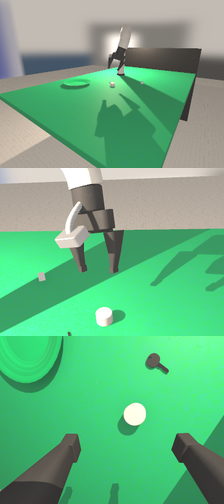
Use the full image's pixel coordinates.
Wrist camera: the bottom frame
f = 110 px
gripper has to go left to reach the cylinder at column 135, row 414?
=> no
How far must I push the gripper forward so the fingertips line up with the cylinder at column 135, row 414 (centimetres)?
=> 11.1 cm
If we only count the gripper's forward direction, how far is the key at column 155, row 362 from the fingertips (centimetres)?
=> 15.0 cm
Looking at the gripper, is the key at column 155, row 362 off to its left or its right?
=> right
